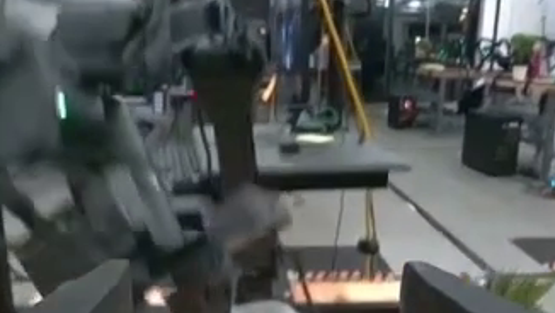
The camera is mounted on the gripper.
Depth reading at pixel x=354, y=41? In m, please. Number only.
5.76
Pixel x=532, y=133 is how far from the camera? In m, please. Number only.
5.01
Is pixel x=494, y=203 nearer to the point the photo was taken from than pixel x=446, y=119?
Yes
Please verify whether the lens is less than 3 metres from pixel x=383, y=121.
No
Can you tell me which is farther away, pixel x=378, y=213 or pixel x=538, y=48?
pixel x=538, y=48
